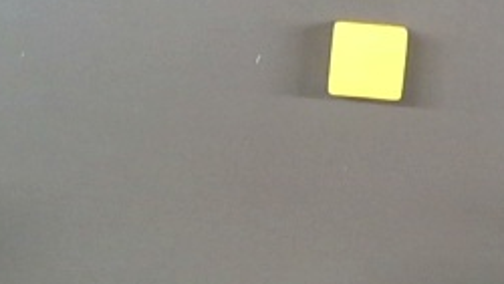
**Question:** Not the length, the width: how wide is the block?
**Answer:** 5.0 centimetres

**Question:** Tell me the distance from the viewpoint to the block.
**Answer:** 52.4 centimetres

